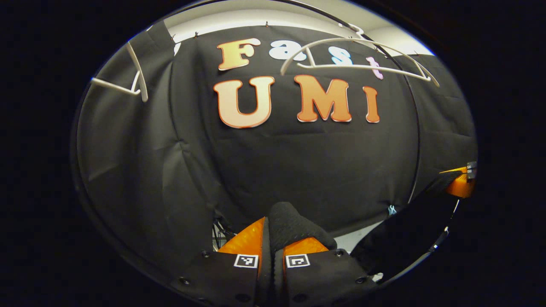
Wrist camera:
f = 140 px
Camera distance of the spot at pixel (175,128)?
61.7 cm

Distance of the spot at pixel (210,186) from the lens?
76.9 cm

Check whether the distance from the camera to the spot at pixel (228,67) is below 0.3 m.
no

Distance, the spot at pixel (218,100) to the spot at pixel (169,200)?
65.4 cm

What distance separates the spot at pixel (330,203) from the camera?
84.0 cm

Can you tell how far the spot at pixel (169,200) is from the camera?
51.6 cm

